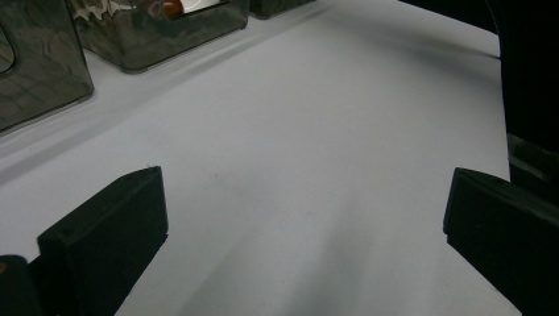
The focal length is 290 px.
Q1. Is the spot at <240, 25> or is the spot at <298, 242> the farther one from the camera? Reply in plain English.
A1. I'd go with the spot at <240, 25>.

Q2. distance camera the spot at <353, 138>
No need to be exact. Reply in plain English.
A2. The depth is 8 inches.

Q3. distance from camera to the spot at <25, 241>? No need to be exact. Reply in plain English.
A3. About 5 inches from the camera.

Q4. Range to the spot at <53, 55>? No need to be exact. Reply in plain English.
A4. Roughly 6 inches.

